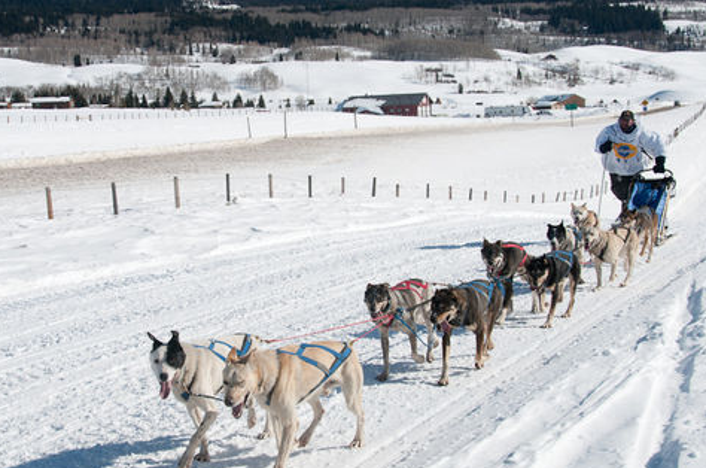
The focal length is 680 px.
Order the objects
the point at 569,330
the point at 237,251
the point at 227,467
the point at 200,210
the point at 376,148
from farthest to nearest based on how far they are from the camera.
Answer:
the point at 376,148, the point at 200,210, the point at 237,251, the point at 569,330, the point at 227,467

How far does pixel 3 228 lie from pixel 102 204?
6.93 metres

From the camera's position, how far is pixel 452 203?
24.3m

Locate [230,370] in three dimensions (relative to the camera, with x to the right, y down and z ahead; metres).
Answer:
(-0.79, 0.88, 4.42)

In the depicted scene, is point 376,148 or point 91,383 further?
point 376,148

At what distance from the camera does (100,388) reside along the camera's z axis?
273 inches

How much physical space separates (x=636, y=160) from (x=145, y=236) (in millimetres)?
10793

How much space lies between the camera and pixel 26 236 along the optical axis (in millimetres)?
16019

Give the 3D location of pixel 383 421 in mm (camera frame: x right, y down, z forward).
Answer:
(262, 1624, 6014)

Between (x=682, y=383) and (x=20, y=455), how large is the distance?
5.69 metres

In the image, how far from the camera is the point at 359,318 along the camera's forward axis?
30.6 ft

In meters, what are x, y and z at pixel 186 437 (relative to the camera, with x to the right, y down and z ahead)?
(-1.42, 1.73, 5.84)

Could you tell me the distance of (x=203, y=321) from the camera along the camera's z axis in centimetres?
937

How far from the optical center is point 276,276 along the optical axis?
1200 centimetres

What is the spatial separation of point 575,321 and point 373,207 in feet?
42.3

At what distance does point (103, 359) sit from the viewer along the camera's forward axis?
7.79 metres

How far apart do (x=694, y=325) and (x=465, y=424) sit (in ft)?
11.4

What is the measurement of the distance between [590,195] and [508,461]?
101ft

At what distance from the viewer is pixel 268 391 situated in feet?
15.6

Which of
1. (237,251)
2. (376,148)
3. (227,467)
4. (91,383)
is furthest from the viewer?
(376,148)

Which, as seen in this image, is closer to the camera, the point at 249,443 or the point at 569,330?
the point at 249,443

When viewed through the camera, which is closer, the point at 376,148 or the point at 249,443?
the point at 249,443

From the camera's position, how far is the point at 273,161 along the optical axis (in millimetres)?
45716
